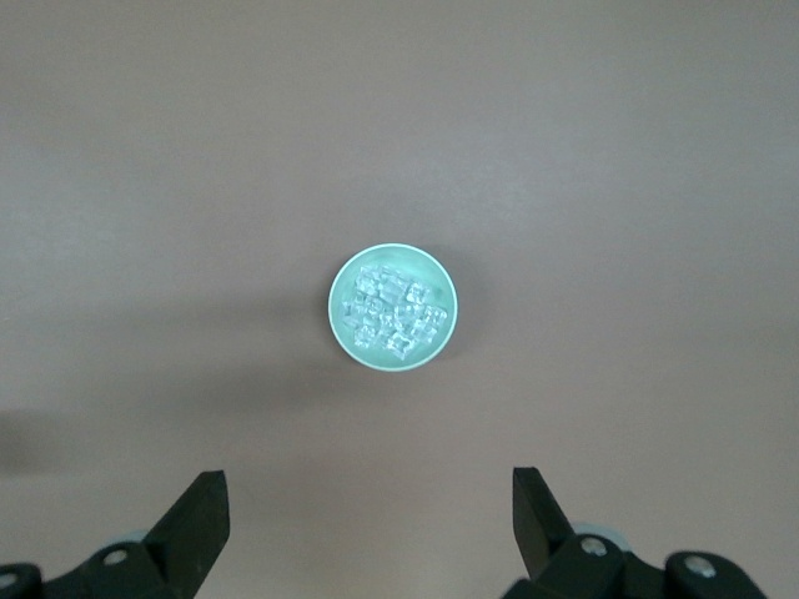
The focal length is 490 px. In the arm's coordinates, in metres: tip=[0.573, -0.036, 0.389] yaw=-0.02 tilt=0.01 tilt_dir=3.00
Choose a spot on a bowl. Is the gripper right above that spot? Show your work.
Bowl: at (412, 261)
Going straight down, the gripper lands at: (392, 318)
Gap right in the image ≈ 0.022 m
Gap up in the image ≈ 0.061 m
Image right, in the arm's axes = (cos(yaw), sin(yaw)) = (cos(-0.02), sin(-0.02)) = (1.000, -0.020)
Image up, in the arm's axes = (-sin(yaw), cos(yaw)) = (0.020, 1.000)
Move = gap right · image right + gap up · image up = 0.022 · (1.000, -0.020) + 0.061 · (0.020, 1.000) = (0.023, 0.061) m
Goal = tip + move = (0.573, -0.036) + (0.023, 0.061) = (0.596, 0.025) m
Distance to move = √(0.023² + 0.061²) = 0.065 m
Lined up (within 0.02 m)? 0.065 ≥ 0.02, so no
